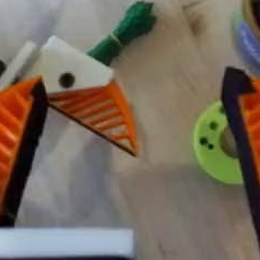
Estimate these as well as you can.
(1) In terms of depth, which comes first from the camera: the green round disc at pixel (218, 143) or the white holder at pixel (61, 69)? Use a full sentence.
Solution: Looking at the green round disc at pixel (218, 143) and the white holder at pixel (61, 69), the camera sits closer to the white holder.
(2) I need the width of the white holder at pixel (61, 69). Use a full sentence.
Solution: The white holder at pixel (61, 69) has a width of 4.1 cm.
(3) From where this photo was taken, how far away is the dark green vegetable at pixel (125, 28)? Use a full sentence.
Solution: The dark green vegetable at pixel (125, 28) is at a depth of 42.6 cm.
